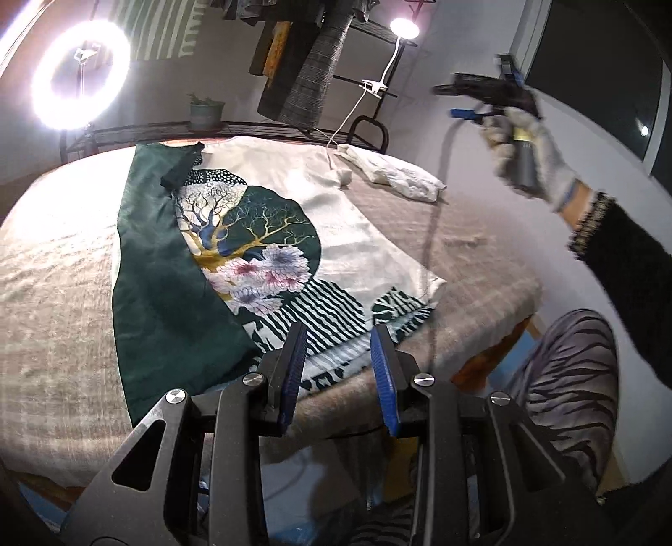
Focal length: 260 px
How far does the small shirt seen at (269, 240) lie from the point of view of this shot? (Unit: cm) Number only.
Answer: 31.8
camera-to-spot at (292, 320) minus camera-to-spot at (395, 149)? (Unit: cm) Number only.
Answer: -145.4
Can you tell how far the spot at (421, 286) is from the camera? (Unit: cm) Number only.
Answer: 32.8
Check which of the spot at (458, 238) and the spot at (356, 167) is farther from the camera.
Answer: spot at (356, 167)
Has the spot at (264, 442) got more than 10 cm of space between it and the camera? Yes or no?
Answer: yes
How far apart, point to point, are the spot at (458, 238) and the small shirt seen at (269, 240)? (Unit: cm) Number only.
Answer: 39.5
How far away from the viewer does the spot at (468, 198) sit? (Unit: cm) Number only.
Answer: 125.8
